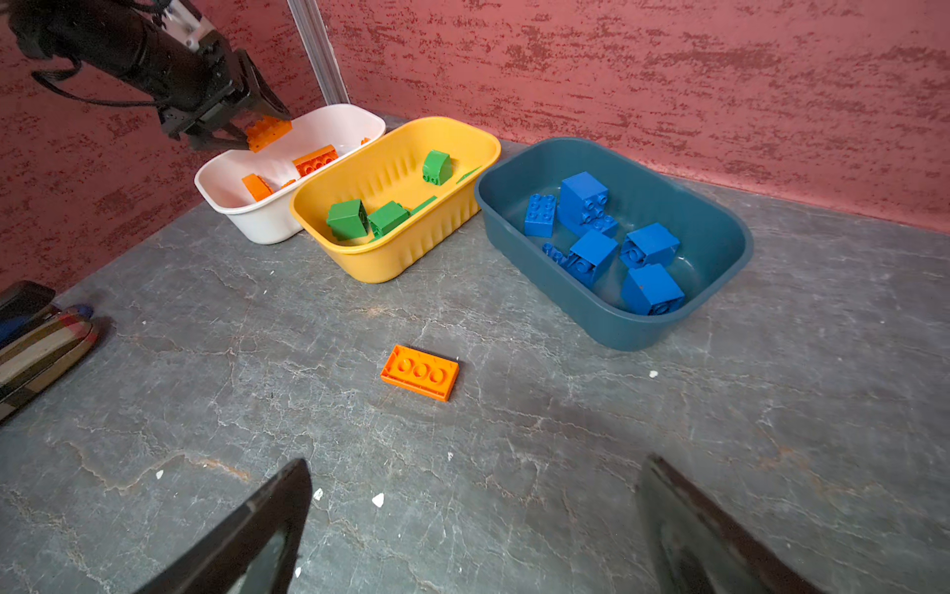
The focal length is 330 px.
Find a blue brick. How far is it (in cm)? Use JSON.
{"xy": [539, 217], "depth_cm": 38.8}
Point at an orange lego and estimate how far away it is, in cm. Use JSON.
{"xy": [427, 374], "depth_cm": 29.6}
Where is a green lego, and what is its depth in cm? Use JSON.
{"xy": [437, 168], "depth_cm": 46.6}
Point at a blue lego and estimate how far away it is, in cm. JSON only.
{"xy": [651, 291], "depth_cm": 29.4}
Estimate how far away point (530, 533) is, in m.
0.23
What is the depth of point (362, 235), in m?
0.43
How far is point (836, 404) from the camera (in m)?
0.26
